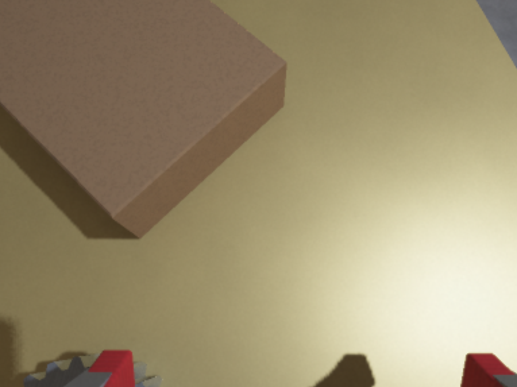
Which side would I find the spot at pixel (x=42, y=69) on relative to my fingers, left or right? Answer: Left
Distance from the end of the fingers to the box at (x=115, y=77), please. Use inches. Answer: 4.5 inches
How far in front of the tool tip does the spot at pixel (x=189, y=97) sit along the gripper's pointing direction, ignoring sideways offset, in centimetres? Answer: 5.1 centimetres
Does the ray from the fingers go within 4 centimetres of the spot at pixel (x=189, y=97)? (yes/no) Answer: No
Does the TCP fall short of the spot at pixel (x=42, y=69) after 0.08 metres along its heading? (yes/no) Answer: No
